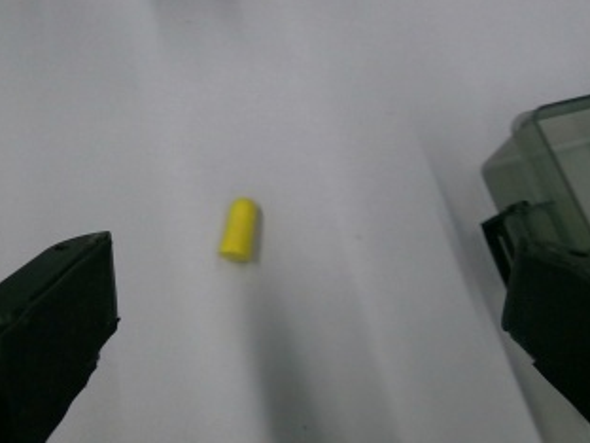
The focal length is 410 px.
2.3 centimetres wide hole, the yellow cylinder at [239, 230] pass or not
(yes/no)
yes
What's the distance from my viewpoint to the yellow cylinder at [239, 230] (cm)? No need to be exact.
16 centimetres
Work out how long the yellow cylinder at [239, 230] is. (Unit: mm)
24 millimetres
